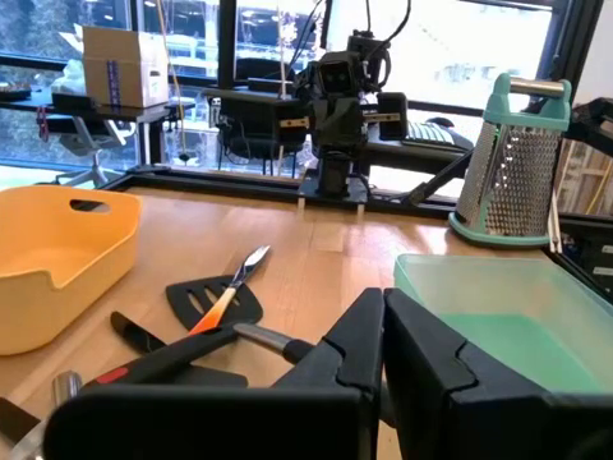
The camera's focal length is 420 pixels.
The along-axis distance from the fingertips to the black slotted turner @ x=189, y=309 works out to 261 millimeters.
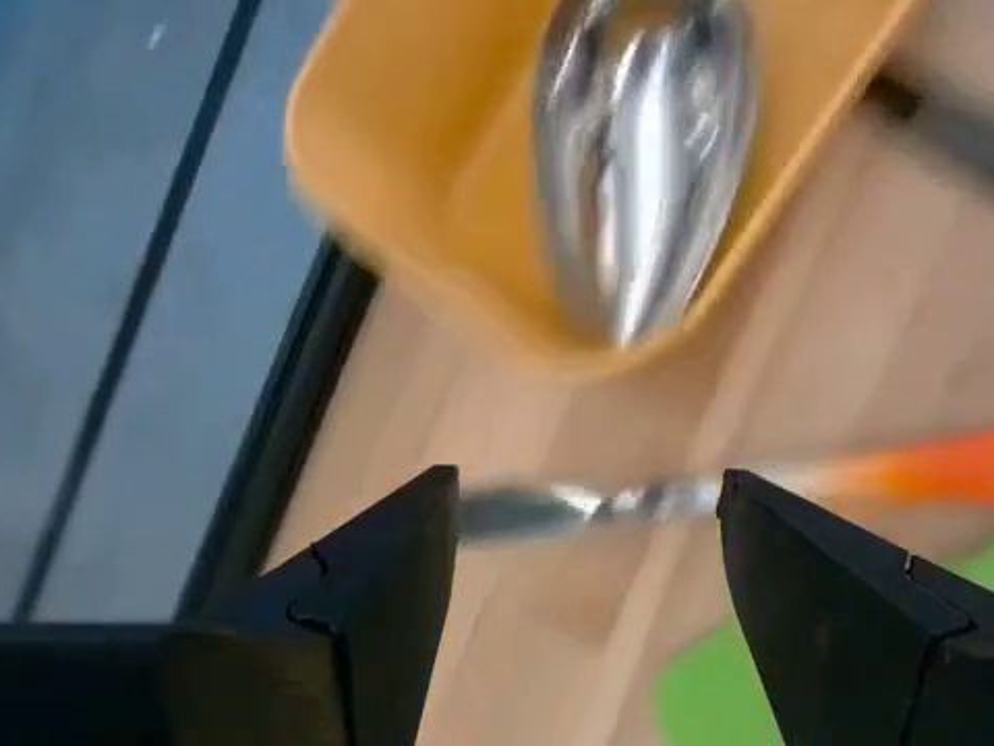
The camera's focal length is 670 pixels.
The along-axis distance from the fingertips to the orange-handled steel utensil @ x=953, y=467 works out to 82 millimeters.
